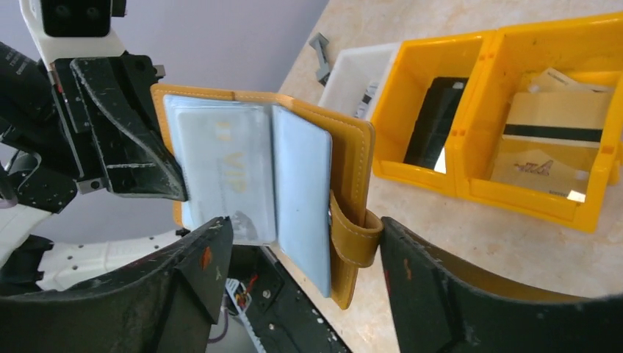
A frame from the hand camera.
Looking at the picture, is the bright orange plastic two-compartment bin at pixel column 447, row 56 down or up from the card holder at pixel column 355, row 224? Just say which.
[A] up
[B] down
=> [A] up
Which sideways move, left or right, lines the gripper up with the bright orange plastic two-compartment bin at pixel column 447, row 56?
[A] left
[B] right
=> [B] right
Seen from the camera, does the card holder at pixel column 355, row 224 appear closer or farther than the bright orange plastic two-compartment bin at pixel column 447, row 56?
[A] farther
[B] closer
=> [B] closer
